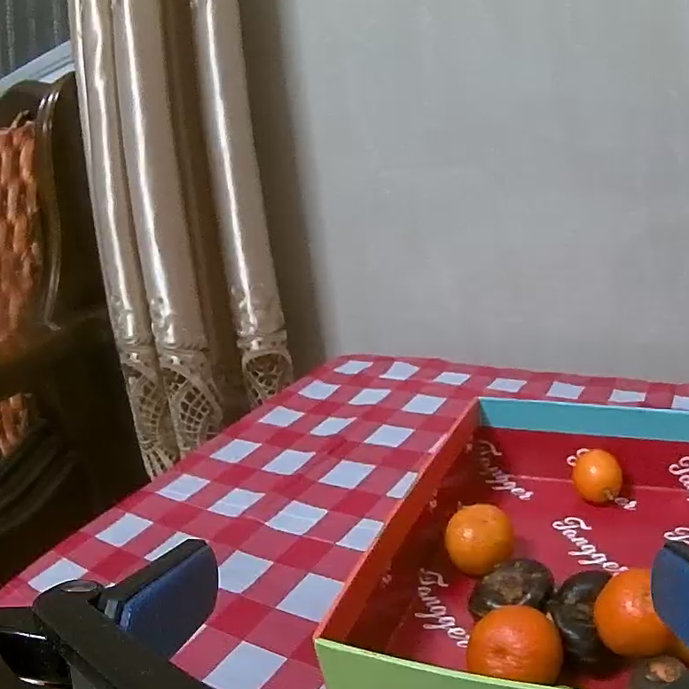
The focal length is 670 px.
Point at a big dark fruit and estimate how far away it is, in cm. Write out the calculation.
Pixel: (523, 580)
Endpoints: (472, 592), (553, 580)
Size in the image = sqrt((553 - 472)**2 + (592 - 580)**2) = 82 px
Physical size ~ 4.0 cm
Distance = focal length * physical size / size in the image = 670 * 4.0 / 82 = 32.7 cm
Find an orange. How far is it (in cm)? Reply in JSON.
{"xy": [513, 644], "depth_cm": 25.8}
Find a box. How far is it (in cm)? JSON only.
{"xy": [380, 616], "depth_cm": 30.1}
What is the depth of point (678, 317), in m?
0.597
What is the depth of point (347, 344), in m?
0.775
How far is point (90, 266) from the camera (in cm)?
75.4
